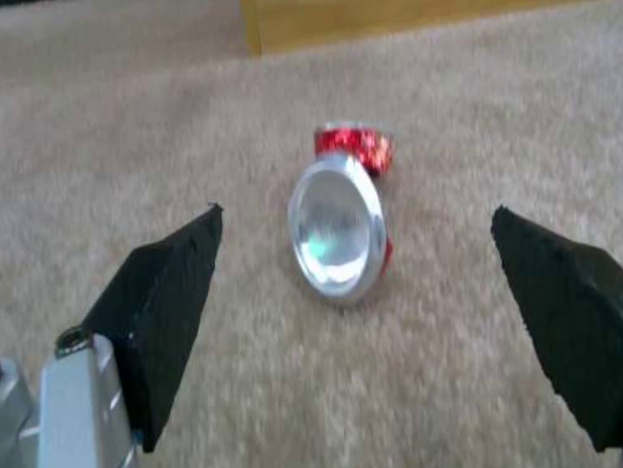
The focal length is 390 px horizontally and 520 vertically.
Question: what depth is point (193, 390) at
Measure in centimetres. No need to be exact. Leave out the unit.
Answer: 18

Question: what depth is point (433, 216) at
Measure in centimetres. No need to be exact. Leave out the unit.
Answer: 24

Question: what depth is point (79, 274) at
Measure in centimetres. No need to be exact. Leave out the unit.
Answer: 25

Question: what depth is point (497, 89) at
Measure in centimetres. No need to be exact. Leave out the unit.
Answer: 35

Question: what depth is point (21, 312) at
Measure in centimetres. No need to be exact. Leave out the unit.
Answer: 23

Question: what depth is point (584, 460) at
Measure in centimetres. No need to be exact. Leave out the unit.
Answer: 14

